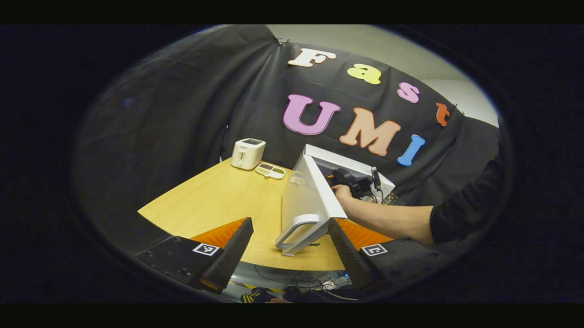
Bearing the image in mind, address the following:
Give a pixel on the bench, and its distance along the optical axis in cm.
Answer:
[214, 200], 41.2 cm

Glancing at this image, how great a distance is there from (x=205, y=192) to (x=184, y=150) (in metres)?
0.39

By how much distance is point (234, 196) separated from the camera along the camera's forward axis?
481 millimetres

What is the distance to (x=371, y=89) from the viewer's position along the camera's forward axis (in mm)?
659

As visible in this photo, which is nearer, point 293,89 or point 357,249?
point 357,249

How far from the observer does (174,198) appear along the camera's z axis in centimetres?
32.6

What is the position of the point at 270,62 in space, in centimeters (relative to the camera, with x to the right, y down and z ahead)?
(-12.0, -71.1, 65.7)

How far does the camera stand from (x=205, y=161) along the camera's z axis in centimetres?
83.7

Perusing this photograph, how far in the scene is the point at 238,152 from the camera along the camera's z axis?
672 mm

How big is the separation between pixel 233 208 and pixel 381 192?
49.4 cm

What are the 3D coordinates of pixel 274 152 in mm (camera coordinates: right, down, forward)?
(-100, -94, 913)

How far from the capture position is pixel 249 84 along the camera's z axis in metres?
0.71

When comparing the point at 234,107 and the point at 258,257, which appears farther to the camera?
the point at 234,107

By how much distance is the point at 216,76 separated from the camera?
20.18 inches

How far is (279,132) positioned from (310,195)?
25.48 inches

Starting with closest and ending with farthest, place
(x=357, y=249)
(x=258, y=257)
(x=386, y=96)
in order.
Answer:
(x=357, y=249) → (x=258, y=257) → (x=386, y=96)

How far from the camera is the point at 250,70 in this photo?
2.114ft

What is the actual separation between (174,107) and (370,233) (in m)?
0.73
